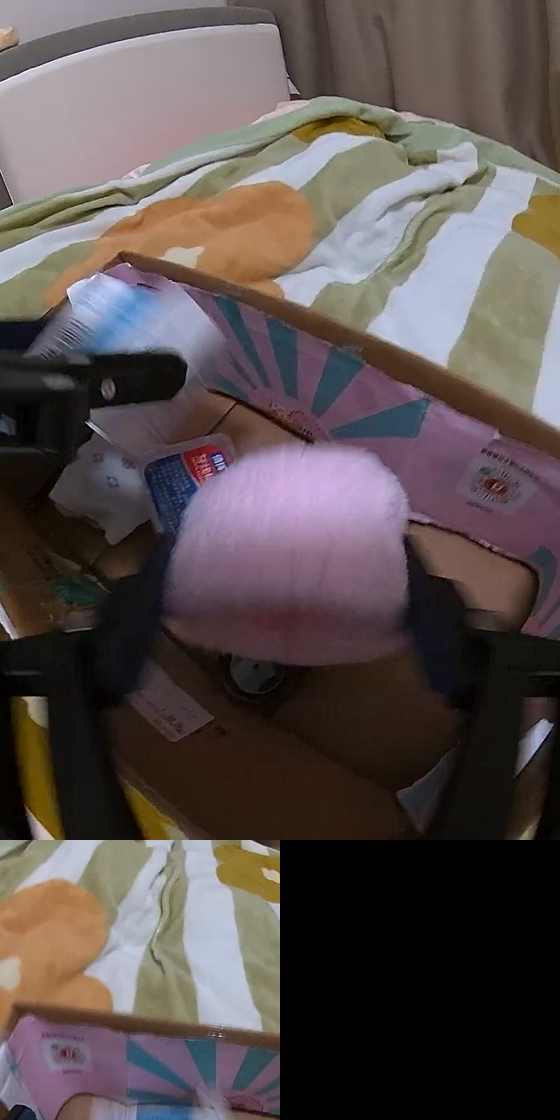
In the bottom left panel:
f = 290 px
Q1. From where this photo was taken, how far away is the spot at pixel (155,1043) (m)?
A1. About 0.148 meters.

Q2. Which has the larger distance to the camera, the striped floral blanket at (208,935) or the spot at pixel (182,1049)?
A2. The striped floral blanket at (208,935).

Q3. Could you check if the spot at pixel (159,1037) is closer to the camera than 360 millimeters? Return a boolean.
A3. True

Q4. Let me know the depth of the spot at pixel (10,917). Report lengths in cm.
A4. About 30.0 centimeters.

